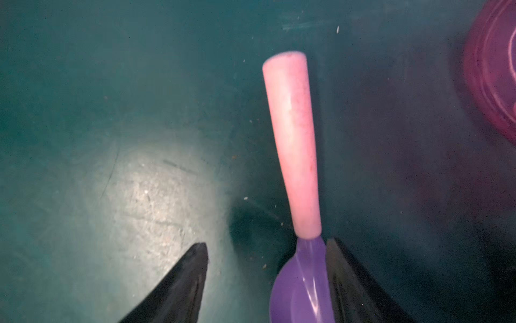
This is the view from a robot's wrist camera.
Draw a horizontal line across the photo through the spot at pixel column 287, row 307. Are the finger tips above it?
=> Yes.
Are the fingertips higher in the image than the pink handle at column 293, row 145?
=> No.
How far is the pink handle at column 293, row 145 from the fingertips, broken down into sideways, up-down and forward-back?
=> 0.015 metres to the right, 0.047 metres up and 0.031 metres forward to get there.
